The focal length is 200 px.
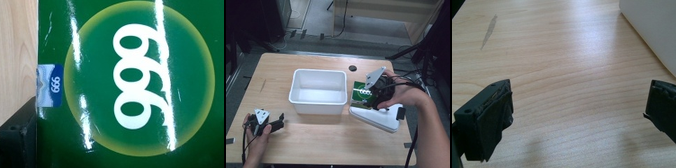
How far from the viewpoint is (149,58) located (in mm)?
77

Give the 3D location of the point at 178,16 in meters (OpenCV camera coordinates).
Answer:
(0.026, -0.027, 0.078)

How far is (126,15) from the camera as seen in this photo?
7.7cm

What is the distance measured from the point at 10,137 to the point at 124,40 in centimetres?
5.3

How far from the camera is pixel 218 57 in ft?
0.255

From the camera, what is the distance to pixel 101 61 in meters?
0.076

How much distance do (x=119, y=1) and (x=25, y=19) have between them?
0.249m

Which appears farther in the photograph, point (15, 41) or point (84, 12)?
point (15, 41)

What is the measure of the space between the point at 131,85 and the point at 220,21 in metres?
0.045

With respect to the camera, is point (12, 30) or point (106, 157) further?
point (12, 30)

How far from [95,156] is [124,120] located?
18mm

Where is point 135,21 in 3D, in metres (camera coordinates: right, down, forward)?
(0.009, -0.025, 0.077)

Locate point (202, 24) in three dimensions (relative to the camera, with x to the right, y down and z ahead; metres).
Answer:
(0.036, -0.024, 0.078)

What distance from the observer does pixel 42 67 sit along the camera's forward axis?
7.5 cm

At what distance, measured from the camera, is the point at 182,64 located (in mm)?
77

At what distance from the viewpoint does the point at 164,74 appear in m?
0.077

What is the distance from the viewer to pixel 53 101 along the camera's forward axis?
7.5 centimetres

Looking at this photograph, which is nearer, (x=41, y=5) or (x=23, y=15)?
(x=41, y=5)

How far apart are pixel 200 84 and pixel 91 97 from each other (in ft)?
0.143

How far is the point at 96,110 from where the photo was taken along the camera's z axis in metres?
0.075
